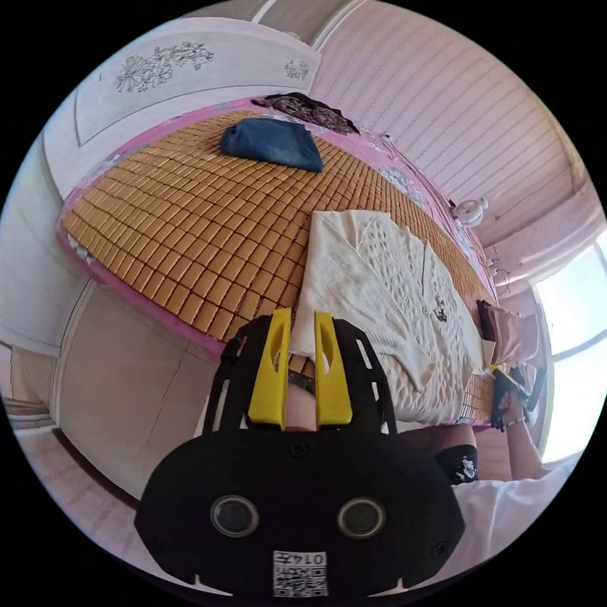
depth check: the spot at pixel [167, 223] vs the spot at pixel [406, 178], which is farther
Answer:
the spot at pixel [406, 178]
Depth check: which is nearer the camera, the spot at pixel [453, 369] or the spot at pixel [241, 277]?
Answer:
the spot at pixel [241, 277]
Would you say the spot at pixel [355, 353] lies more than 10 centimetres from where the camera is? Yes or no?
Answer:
no
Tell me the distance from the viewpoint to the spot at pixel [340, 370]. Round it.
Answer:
8 centimetres
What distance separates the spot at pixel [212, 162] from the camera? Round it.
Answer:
29 centimetres
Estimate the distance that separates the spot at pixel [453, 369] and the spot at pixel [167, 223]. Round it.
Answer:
70 centimetres
